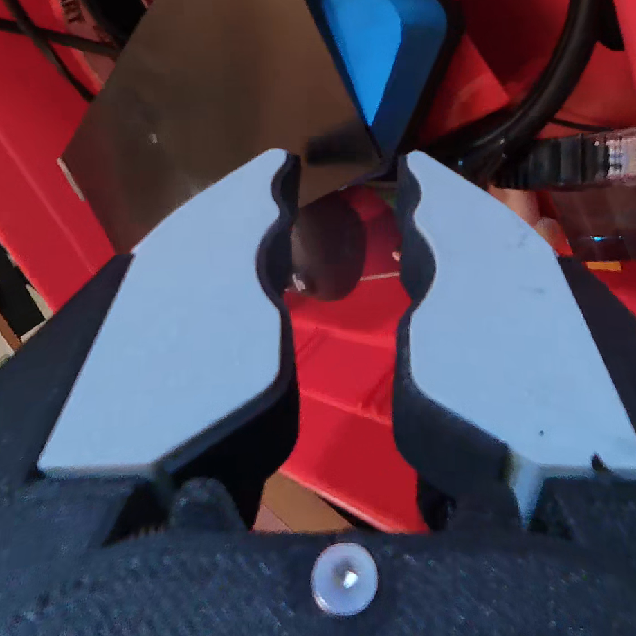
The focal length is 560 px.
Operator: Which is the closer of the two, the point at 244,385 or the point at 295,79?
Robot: point at 244,385
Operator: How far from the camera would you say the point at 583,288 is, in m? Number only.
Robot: 0.086
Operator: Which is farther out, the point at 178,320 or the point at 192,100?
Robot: point at 192,100
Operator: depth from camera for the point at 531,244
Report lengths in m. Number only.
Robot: 0.094
